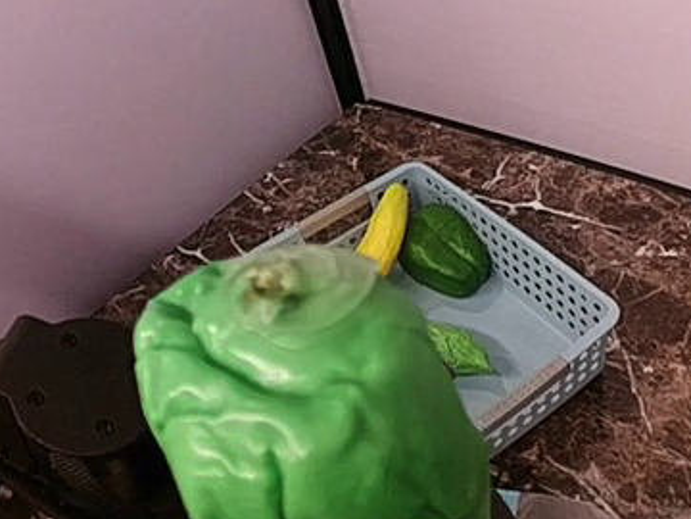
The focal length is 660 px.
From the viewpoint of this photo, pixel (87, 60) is 691 mm away.
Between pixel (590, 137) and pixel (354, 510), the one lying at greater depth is pixel (590, 137).
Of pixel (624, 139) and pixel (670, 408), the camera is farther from pixel (624, 139).
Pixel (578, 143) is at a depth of 751 mm.
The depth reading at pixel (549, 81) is 724 mm.
